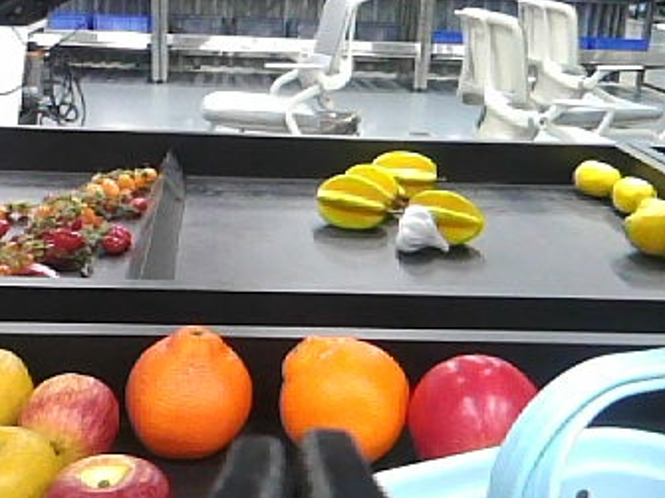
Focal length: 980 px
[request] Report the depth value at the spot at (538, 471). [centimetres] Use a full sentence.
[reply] From the viewpoint of this photo, the spot at (538, 471) is 27.5 centimetres away.
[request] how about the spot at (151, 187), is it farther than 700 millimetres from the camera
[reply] Yep.
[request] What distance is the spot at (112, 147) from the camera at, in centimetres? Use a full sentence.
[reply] The spot at (112, 147) sits 146.9 centimetres from the camera.
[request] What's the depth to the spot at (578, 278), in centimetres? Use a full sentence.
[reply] The spot at (578, 278) appears at a camera distance of 113.6 centimetres.
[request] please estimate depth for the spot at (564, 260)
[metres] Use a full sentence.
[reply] From the viewpoint of this photo, the spot at (564, 260) is 1.200 metres away.
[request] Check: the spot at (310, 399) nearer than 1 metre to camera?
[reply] Yep.
